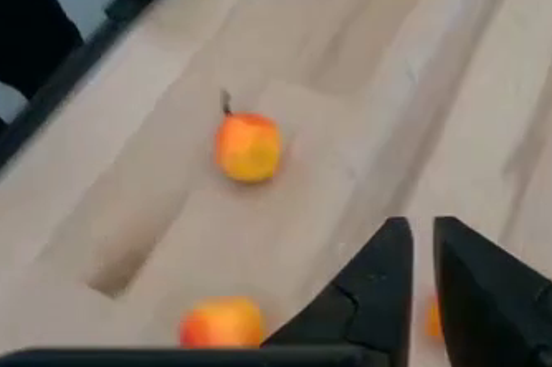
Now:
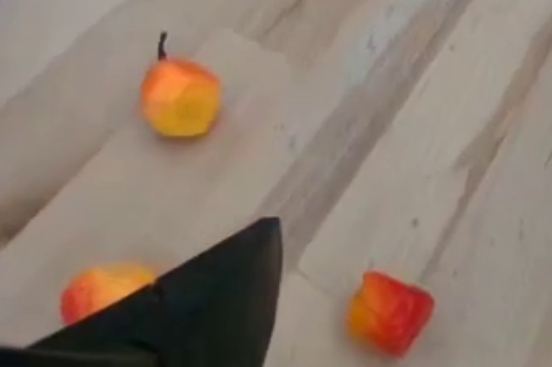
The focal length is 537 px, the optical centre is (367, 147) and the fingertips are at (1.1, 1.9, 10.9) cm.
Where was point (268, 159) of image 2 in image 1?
[332, 190]
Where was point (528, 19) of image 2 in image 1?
[551, 22]
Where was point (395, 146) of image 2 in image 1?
[444, 162]
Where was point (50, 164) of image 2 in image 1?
[146, 220]
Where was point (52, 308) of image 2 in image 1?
[170, 343]
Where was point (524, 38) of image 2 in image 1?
[551, 42]
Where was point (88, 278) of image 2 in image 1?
[199, 314]
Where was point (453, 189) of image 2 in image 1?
[505, 193]
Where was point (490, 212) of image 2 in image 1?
[542, 209]
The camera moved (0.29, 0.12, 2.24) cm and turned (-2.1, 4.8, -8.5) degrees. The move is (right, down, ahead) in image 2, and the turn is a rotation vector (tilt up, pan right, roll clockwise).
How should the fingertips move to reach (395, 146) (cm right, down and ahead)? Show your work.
Same point in image 1: (444, 162)
Lens distortion: small
Corrected for the turn = (444, 162) rotated by (2.1, -4.8, 8.5) degrees = (397, 150)
Disparity in y = 150 - 146 = 4 px, too small to triangulate
Depth by eye ~ 23.4 cm
Right of the camera = (x - centre x) * depth / focal length = (395 - 367) * 23.4 / 537 = 1.2 cm
Down from the camera = (y - centre y) * depth / focal length = (146 - 147) * 23.4 / 537 = 0.0 cm
From the fingertips = (right, down, depth) - fingertips = (1.2, 0.0, 23.4) - (1.1, 1.9, 10.9) = (0.1, -1.9, 12.5) cm
Would closing now pinch that exact spot? no
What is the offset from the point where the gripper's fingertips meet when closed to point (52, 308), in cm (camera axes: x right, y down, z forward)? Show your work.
Same point in image 1: (170, 343)
Lens distortion: small
Corrected for the turn = (170, 343) rotated by (2.1, -4.8, 8.5) degrees = (94, 293)
Disparity in x = 94 - 52 = 42 px
Pixels from centre = 94 - 367 = -273 px
Depth = (focal length * move right - pixels from centre * move ahead) / disparity = (537 * 0.29 - (-273) * 2.24) / 42 = (155.73 - (-611.52)) / 42 = 767.25 / 42 = 18.3 cm
Right of the camera ~ -10.9 cm
Down from the camera ~ 5.5 cm
From the fingertips = (right, down, depth) - fingertips = (-10.9, 5.5, 18.3) - (1.1, 1.9, 10.9) = (-12.0, 3.6, 7.4) cm
Would closing now pinch that exact spot? no
